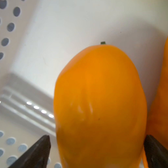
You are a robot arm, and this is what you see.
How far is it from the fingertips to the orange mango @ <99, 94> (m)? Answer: 0.048m
